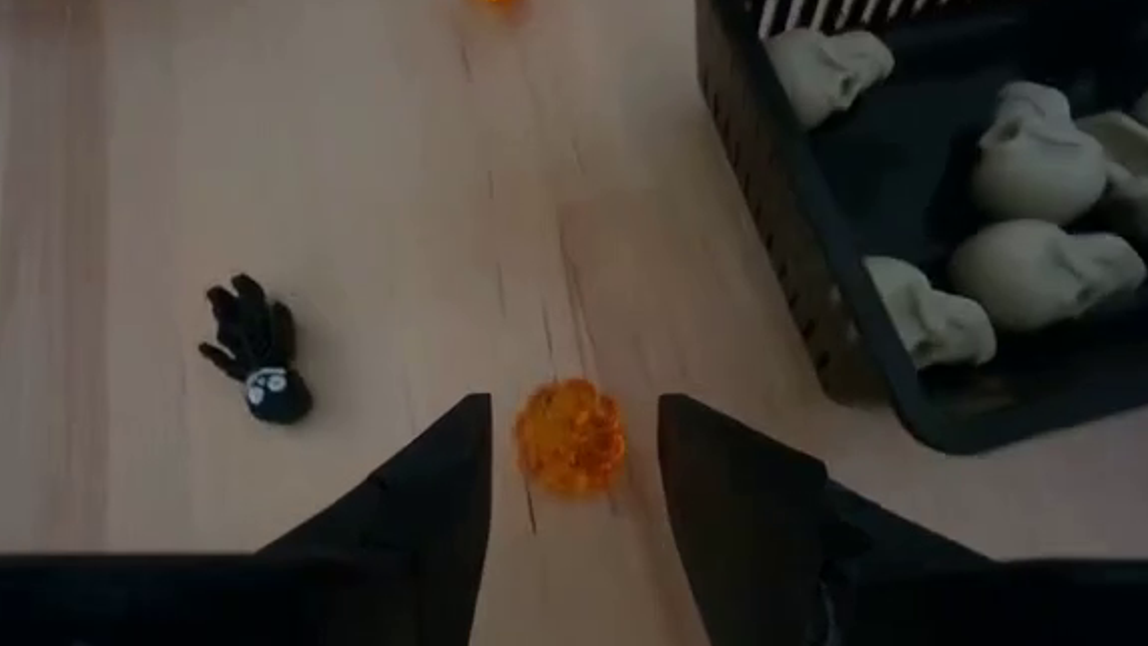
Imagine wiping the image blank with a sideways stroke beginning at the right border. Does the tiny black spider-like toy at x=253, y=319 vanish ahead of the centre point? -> no
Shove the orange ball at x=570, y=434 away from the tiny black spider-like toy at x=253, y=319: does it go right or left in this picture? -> right
